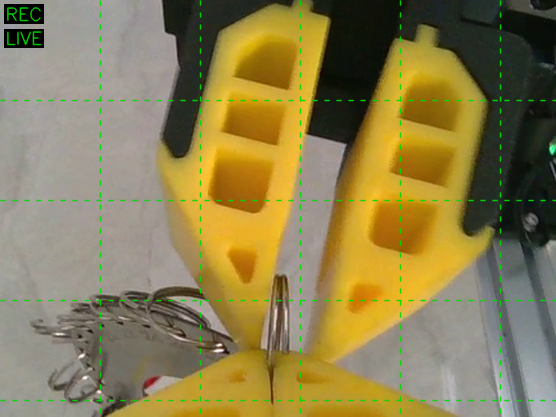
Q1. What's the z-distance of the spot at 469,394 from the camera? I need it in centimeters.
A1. 31.9

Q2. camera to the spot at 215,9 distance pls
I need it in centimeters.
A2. 9.4

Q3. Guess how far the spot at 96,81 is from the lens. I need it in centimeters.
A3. 50.9

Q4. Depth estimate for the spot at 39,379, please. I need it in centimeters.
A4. 31.4

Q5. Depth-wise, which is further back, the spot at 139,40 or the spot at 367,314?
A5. spot at 139,40

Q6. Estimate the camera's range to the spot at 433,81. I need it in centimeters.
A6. 9.4

